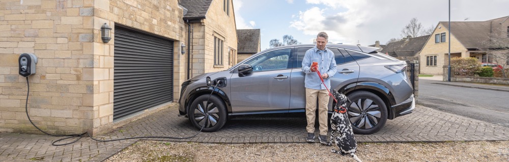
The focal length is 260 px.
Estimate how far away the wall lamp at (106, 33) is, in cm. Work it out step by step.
Endpoints: (106, 23), (106, 43)
True span ≈ 37.7 cm
Span in pixels = 43 - 23 = 20 px
Distance from the camera = focal length · true span / span in pixels = 260 · 37.7 / 20 = 490.1 cm
